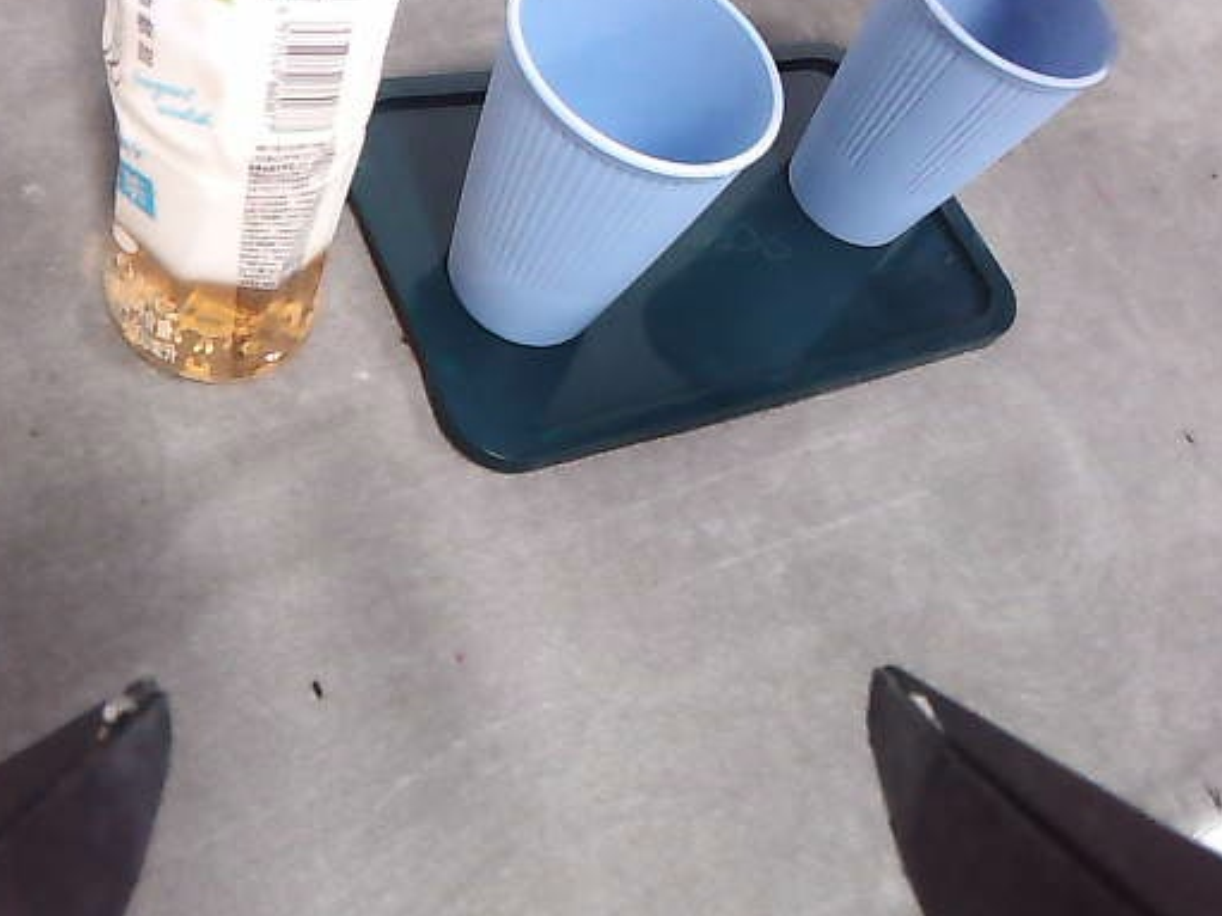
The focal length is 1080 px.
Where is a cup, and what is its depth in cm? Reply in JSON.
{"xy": [634, 89], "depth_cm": 35.2}
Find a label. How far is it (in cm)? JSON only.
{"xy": [252, 10], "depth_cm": 22.2}
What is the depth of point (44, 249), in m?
0.359
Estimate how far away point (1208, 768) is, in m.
0.408
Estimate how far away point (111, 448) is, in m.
0.335
